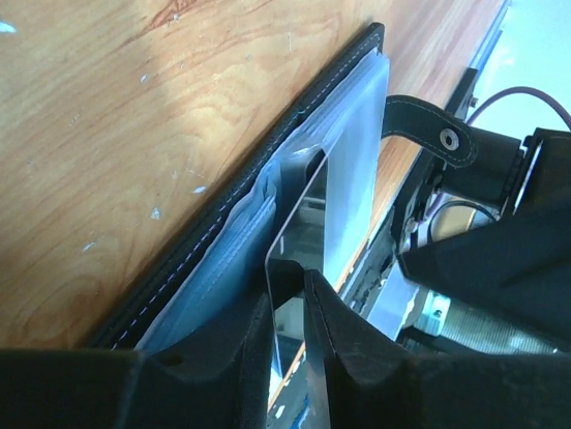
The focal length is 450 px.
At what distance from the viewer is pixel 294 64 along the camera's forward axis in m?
0.122

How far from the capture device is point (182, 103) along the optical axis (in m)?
0.088

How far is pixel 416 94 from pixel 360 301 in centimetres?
14.8

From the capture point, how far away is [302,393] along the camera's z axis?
10.88 inches

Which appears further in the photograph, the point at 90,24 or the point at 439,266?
the point at 439,266

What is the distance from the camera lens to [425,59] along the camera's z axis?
25.8 centimetres

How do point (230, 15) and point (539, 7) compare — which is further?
point (539, 7)

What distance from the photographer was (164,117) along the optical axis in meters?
0.085

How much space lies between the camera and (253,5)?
0.097m

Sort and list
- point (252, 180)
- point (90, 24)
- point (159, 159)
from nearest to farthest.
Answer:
point (90, 24) → point (159, 159) → point (252, 180)

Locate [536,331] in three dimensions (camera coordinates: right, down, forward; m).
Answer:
(0.089, 0.041, 0.157)

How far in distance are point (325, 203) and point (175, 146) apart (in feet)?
0.213

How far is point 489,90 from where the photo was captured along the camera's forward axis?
662mm

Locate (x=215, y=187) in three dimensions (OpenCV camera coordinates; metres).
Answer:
(-0.017, -0.007, 0.108)

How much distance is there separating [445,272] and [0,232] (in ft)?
0.481

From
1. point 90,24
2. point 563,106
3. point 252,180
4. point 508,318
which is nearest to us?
point 90,24

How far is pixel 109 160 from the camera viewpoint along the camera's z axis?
0.250 feet

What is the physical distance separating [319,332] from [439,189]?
0.334 metres

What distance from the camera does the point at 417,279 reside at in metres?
0.170

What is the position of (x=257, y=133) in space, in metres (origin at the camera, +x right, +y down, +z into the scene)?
(-0.007, -0.021, 0.117)

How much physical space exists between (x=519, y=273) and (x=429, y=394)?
0.147 m

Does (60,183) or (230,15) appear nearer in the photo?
(60,183)
